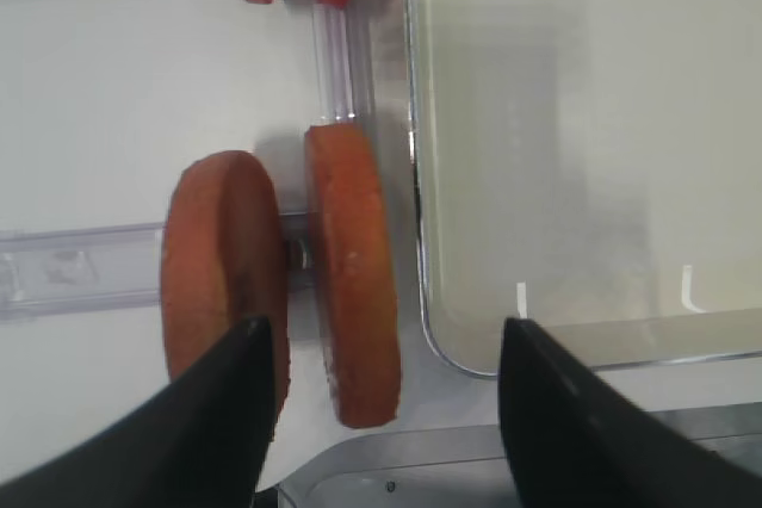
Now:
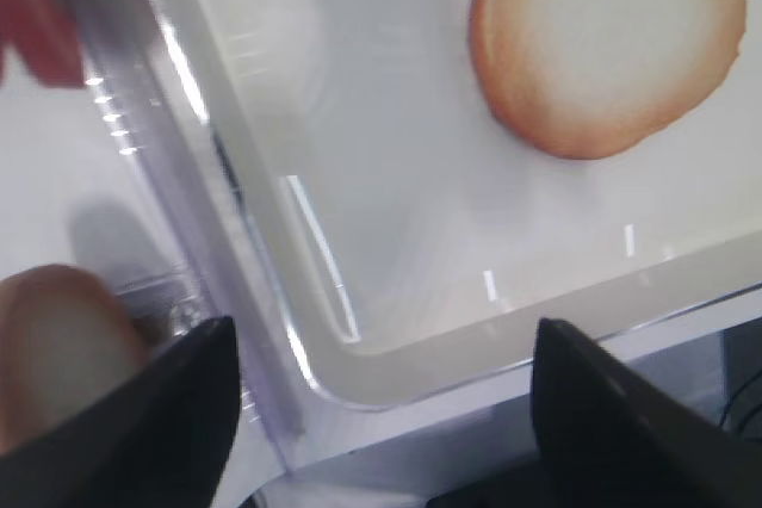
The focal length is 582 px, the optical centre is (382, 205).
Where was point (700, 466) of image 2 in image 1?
on the gripper
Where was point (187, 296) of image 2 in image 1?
hidden
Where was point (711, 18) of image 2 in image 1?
out of view
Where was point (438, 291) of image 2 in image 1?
[556, 282]
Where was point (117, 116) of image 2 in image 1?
[322, 61]
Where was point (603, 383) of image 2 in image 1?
on the gripper
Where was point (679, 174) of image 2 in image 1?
out of view
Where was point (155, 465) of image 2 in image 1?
on the gripper
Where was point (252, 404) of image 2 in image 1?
hidden
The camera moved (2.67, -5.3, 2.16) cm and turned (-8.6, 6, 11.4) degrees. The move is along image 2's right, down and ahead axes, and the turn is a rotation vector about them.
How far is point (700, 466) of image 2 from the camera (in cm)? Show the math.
Match in image 1: it moves with the camera, so can't triangulate
Depth by eye ≈ 6.8 cm
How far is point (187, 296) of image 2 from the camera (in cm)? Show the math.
Match in image 1: hidden, so can't triangulate
Depth by eye ≈ 22.1 cm
